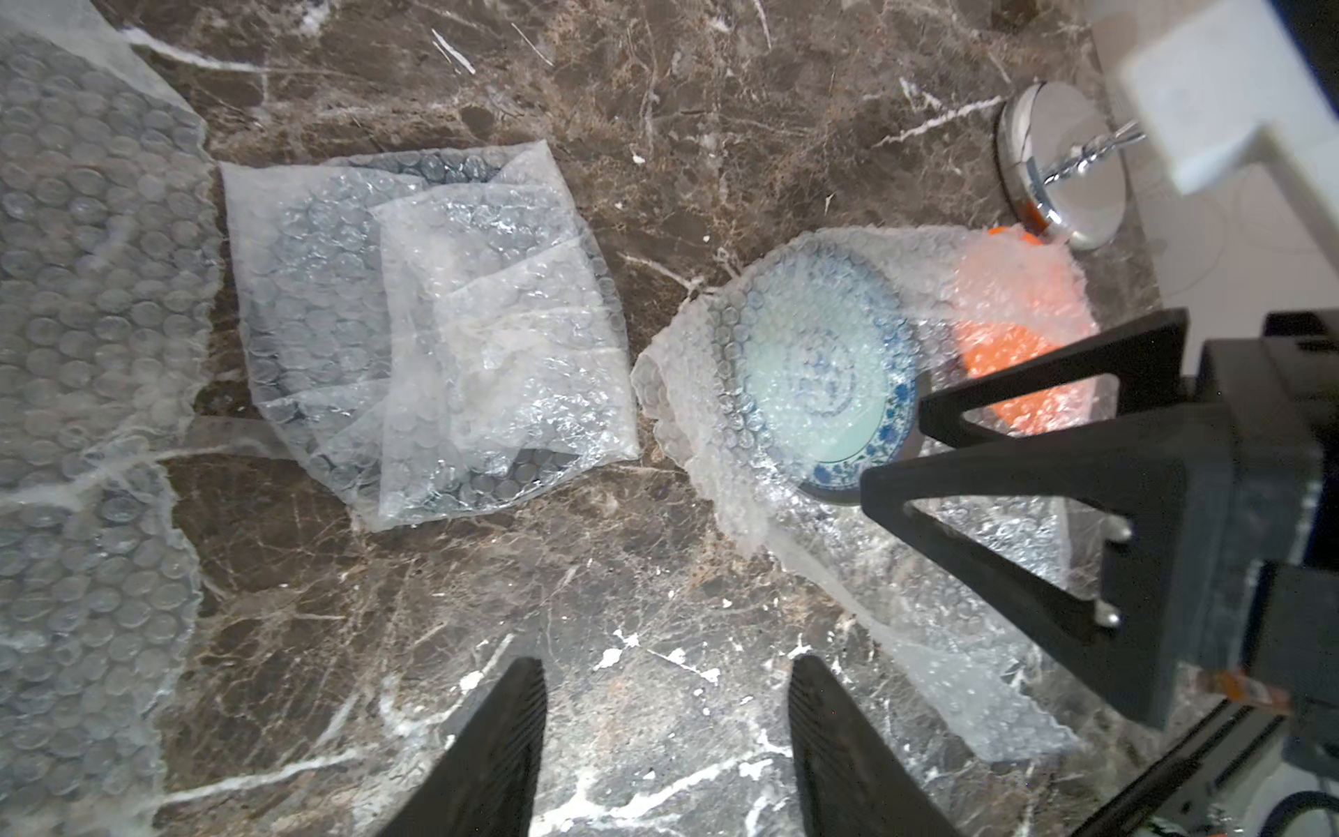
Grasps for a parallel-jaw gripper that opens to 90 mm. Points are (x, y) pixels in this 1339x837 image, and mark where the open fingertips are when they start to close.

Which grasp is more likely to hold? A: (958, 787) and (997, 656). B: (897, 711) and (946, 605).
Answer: A

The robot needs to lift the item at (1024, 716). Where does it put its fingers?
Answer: [[955, 762], [987, 667]]

